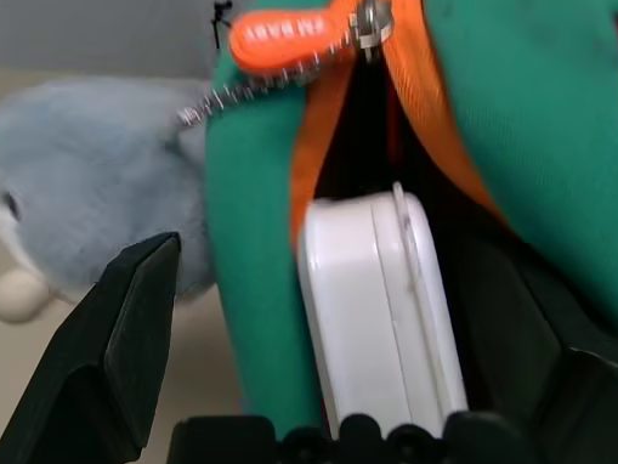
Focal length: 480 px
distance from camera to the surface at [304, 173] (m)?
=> 0.120 metres.
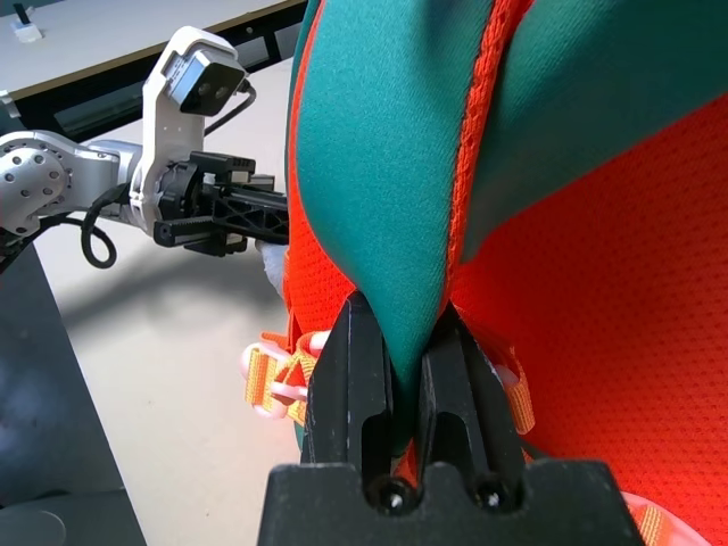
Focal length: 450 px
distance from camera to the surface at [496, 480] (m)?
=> 0.064 metres.
